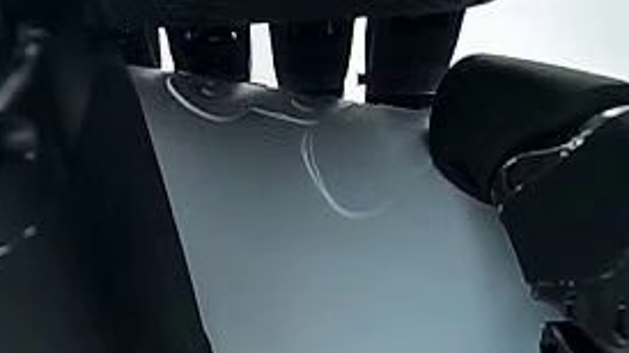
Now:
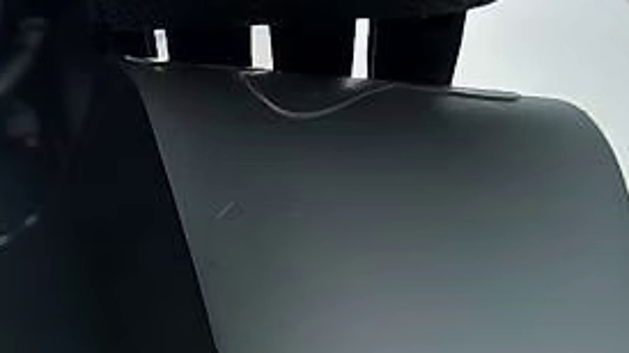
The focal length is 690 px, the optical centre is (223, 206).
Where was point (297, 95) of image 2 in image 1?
moved
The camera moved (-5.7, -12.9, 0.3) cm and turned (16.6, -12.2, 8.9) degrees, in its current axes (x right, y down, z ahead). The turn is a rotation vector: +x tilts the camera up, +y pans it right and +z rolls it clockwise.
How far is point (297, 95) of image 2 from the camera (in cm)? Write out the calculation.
In image 1: it moved, so can't triangulate
Depth: about 9.9 cm
